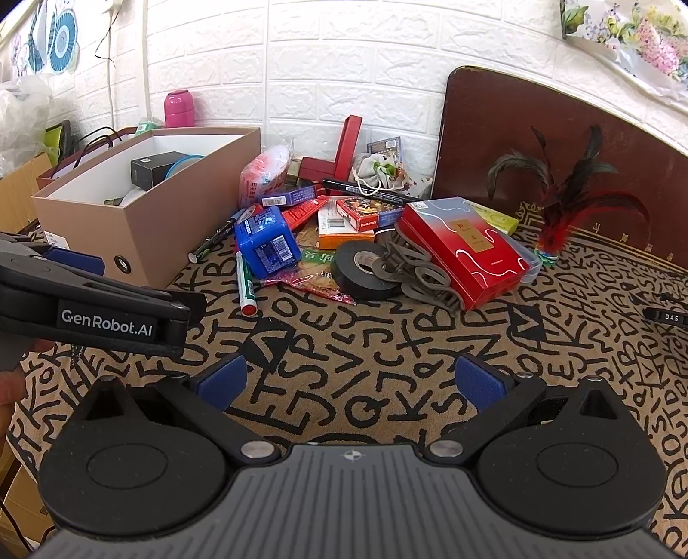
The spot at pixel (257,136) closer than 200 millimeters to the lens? No.
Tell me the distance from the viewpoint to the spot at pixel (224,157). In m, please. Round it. 0.40 meters.
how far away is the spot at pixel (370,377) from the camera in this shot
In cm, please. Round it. 27 centimeters.
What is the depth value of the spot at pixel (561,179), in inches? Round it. 18 inches.
